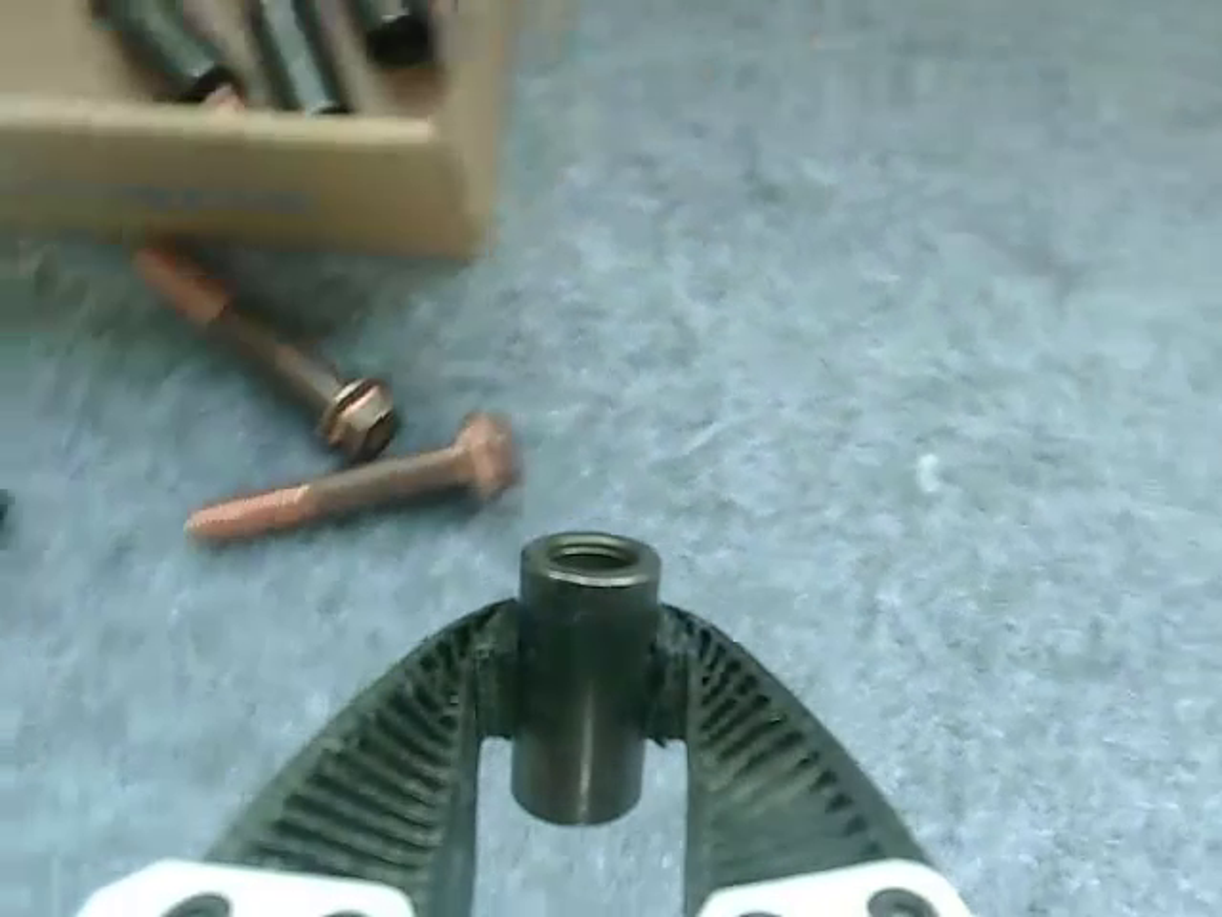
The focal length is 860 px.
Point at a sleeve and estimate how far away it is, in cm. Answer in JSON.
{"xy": [579, 736], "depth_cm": 10.7}
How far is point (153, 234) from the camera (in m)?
0.209
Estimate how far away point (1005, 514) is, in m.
0.201
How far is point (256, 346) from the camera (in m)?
0.198
